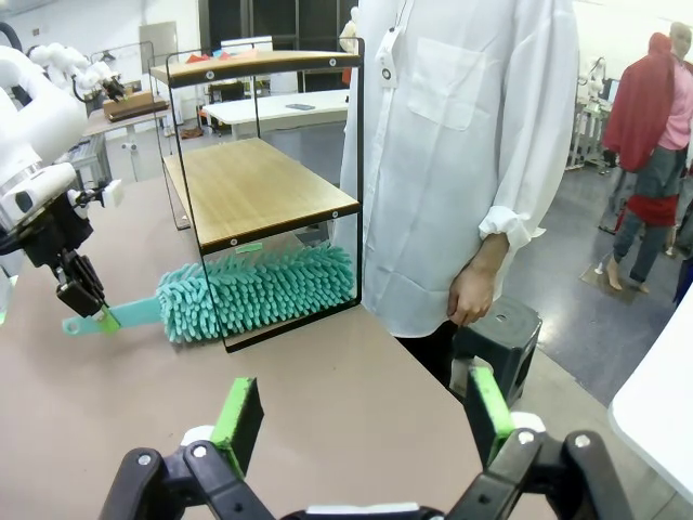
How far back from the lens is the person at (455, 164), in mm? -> 534 mm.
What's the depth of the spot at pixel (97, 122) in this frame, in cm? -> 204.8 cm.
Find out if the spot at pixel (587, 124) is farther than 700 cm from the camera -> No.
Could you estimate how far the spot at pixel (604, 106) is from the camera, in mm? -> 3386 mm.
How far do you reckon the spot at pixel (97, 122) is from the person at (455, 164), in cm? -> 247.6 cm.
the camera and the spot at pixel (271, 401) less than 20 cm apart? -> No.
